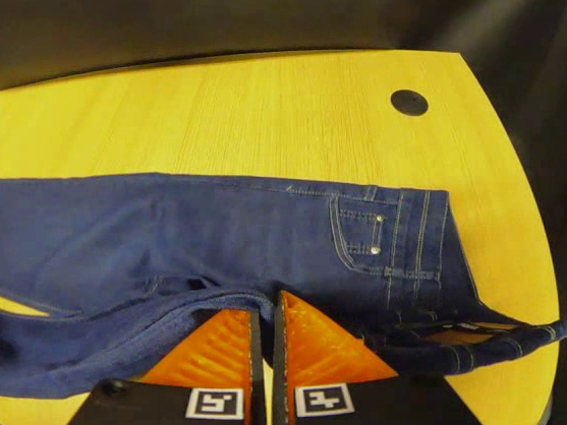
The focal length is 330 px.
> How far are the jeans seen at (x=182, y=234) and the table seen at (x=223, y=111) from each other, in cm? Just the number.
21.6
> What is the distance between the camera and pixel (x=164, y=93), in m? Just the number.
0.466
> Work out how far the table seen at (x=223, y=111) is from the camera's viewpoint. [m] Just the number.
0.443
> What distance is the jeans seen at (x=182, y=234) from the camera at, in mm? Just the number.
345
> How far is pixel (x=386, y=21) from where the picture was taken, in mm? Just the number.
424
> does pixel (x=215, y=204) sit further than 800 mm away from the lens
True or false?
False.
